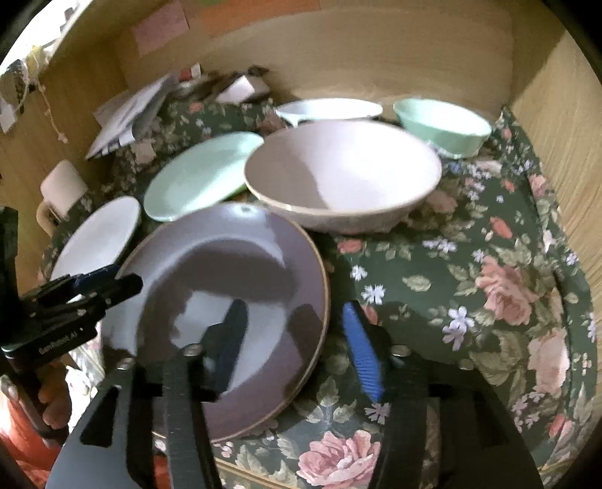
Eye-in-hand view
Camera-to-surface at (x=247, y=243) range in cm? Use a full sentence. From where the picture was taken, the surface at (x=247, y=243) is about 19.1 centimetres away.
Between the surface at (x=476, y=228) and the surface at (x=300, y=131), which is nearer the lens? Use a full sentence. Out of the surface at (x=300, y=131) and the surface at (x=476, y=228), closest to the camera is the surface at (x=476, y=228).
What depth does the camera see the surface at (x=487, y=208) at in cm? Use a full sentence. Measured from the camera, the surface at (x=487, y=208) is 17.5 centimetres away.
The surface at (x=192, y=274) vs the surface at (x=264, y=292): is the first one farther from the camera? yes
